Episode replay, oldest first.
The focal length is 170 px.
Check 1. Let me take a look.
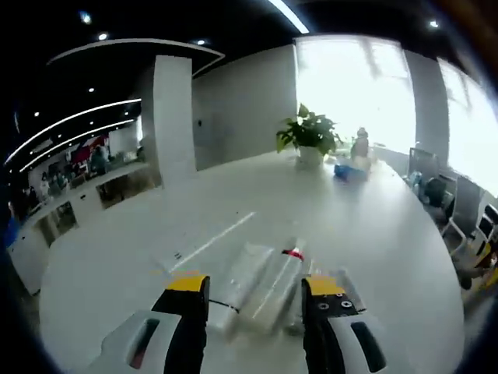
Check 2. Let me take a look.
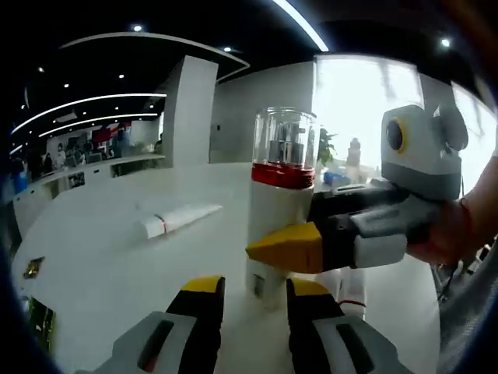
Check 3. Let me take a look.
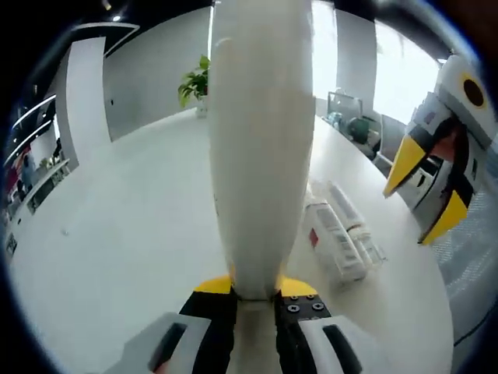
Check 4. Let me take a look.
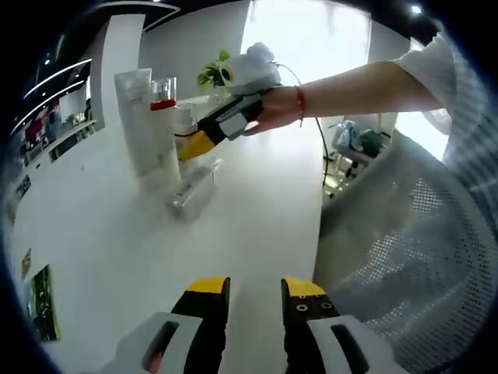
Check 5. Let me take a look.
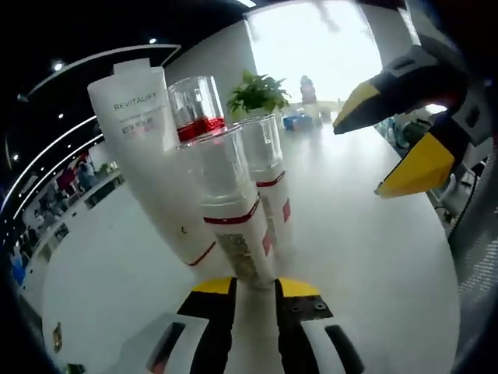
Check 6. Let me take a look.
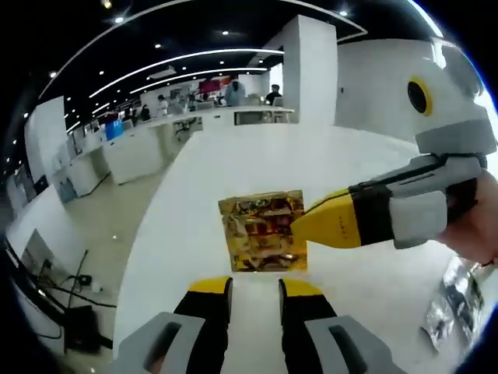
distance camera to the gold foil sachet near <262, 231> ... 4.8 in
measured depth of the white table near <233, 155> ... 14.9 in
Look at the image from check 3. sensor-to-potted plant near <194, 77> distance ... 25.6 in
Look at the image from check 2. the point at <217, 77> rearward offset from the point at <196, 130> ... 15.8 in
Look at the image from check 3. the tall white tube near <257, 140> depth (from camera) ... 1.4 in
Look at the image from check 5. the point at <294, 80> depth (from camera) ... 64.2 in
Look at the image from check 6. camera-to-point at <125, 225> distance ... 47.9 in
